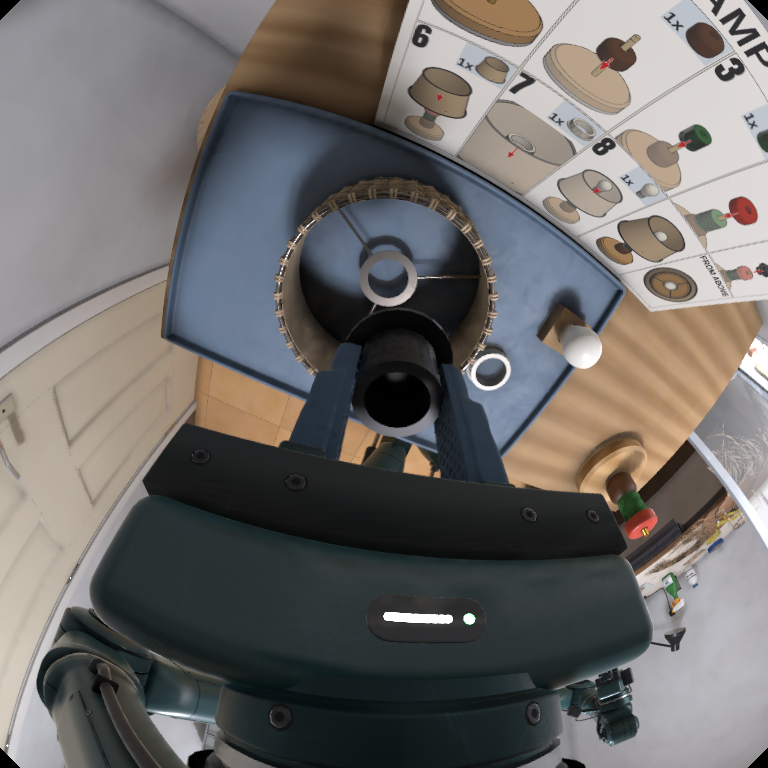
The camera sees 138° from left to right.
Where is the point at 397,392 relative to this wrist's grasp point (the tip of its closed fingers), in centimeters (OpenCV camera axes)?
(0.0, 1.0, 0.4)

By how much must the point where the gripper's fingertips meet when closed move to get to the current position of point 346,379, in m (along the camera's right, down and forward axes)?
(-0.020, 0.004, -0.034)

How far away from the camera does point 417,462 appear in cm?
157.3

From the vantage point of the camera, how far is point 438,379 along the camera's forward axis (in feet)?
0.417

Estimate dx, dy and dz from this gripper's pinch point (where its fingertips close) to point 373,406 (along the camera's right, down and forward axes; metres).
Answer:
(-0.011, 0.016, -0.010)

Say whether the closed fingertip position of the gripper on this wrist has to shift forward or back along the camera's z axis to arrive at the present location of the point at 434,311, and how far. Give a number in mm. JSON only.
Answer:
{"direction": "forward", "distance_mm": 197}

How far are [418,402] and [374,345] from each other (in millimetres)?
33

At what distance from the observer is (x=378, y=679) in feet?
0.098

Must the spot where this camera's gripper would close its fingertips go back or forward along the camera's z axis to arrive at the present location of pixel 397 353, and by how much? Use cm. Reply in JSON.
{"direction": "back", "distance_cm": 2.7}

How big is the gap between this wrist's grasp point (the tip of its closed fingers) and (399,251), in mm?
212

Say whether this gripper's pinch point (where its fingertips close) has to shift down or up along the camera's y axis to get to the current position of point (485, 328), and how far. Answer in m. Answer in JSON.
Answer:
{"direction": "up", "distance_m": 0.036}

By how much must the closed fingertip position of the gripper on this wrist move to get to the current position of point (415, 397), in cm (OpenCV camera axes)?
(0.9, 1.2, 0.0)

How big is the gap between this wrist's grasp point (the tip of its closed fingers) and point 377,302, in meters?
0.185

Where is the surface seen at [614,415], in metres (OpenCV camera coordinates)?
(0.374, 0.051, 0.422)

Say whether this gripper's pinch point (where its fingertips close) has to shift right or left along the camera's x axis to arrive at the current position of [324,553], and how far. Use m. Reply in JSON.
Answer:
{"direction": "left", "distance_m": 0.016}

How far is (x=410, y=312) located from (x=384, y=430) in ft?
0.181

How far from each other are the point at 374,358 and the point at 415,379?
1.26 inches

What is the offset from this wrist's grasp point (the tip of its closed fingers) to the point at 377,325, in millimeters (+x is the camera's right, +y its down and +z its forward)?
(-9, -22, -3)

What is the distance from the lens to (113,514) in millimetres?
806

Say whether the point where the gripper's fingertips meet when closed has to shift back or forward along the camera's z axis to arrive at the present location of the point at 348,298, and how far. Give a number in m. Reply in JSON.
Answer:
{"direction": "forward", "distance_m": 0.193}
